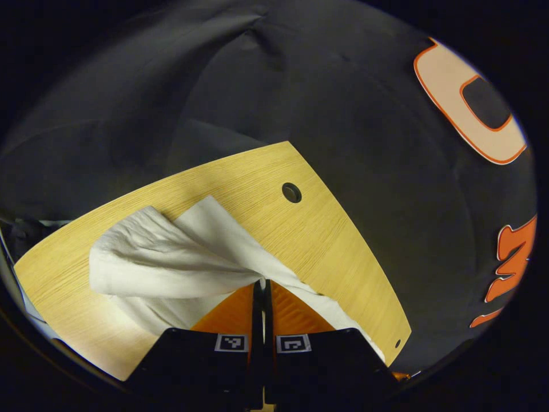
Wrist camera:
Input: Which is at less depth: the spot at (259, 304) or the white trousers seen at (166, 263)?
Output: The spot at (259, 304).
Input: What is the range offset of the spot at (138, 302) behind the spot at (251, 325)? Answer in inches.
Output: 3 inches.
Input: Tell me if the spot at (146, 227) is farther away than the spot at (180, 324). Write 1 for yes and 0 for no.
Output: 1
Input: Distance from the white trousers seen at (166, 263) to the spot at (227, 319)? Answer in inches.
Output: 7 inches.
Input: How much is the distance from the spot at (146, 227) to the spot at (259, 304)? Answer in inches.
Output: 8 inches.
